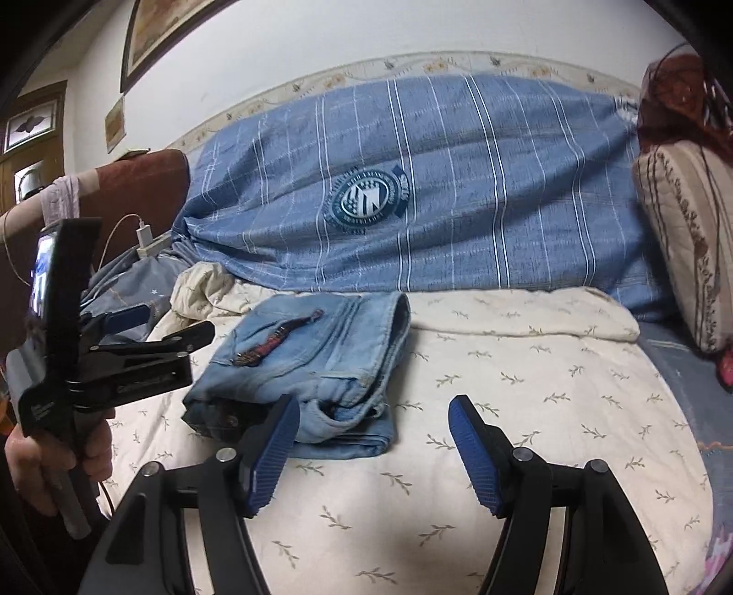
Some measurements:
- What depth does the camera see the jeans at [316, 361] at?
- 10.2 inches
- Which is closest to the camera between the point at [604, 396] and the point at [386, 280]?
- the point at [604, 396]
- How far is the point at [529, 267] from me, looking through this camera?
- 14.7 inches
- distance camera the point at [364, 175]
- 18.2 inches
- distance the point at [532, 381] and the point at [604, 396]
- 3.3 inches
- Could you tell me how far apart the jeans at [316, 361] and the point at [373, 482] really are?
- 4.8 inches
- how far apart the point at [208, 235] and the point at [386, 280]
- 16.0 inches
